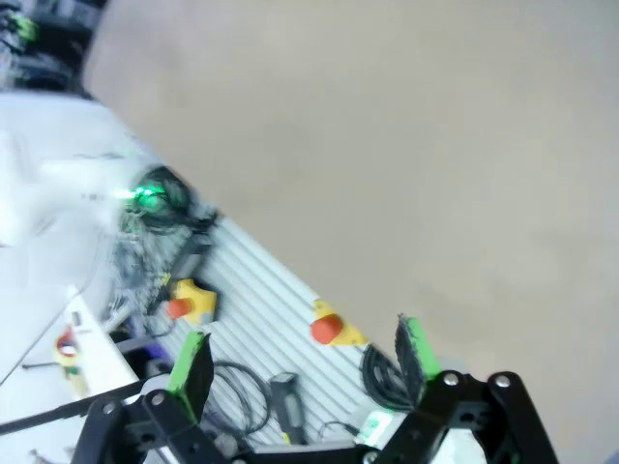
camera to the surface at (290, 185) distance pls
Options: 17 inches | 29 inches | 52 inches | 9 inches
17 inches

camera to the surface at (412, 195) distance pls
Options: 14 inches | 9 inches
14 inches

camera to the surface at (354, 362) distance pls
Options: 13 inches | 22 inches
22 inches

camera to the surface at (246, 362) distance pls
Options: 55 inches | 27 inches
27 inches

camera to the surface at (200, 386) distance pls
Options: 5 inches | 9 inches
5 inches

